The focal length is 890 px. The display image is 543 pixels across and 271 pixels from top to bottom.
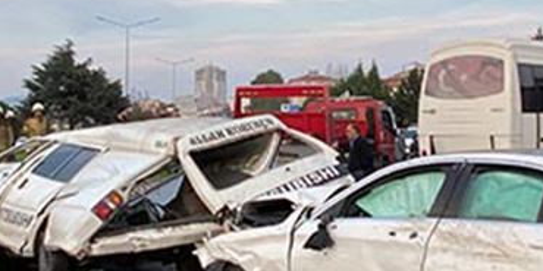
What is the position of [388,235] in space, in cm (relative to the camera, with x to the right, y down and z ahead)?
(75, 64, 568)

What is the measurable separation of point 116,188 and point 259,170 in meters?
1.73

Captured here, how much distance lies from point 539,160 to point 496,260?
0.72 m

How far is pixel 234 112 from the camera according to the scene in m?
32.3

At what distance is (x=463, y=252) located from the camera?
5.25 m

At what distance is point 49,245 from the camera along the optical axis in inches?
335

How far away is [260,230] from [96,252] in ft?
7.38

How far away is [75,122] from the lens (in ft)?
177

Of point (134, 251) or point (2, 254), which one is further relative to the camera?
point (2, 254)

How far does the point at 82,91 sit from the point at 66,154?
4668 cm

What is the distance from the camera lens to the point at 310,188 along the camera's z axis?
29.1ft

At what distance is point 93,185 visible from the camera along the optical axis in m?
8.58

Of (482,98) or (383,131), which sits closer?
(482,98)

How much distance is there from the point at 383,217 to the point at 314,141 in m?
4.21

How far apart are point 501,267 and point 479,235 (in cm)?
26

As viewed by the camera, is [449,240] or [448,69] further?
[448,69]

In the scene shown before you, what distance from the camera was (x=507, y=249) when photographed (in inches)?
198

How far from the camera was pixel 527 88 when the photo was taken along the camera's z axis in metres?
17.1

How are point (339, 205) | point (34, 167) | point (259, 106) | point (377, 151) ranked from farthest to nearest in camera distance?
1. point (259, 106)
2. point (377, 151)
3. point (34, 167)
4. point (339, 205)

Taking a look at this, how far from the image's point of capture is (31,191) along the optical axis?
936 cm

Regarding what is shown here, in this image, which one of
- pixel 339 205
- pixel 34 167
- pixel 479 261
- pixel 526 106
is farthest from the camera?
pixel 526 106

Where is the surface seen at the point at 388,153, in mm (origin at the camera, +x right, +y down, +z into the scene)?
(3535, 533, 26811)

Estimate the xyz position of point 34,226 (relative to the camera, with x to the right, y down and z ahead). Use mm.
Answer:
(-2306, 891, 8938)
